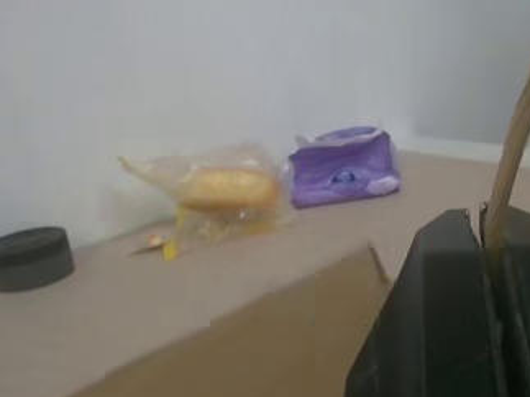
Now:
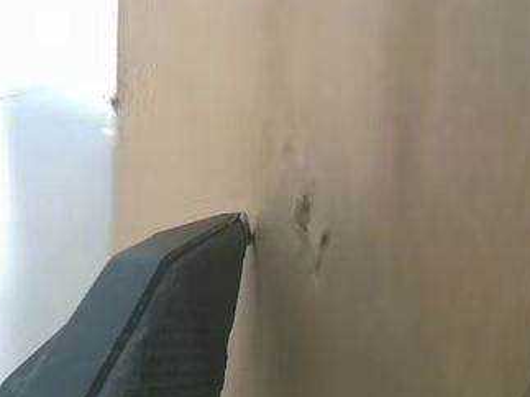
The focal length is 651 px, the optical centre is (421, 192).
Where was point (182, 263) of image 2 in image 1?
on the gripper
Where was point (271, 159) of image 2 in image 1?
out of view
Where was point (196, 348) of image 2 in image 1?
on the gripper
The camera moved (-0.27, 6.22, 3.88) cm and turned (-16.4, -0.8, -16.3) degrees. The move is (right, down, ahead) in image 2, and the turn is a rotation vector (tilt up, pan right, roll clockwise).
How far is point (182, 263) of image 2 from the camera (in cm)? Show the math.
In image 1: it moves with the camera, so can't triangulate
Depth ≈ 7.4 cm
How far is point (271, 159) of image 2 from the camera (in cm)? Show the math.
In image 1: out of view, so can't triangulate
Depth ≈ 9.3 cm
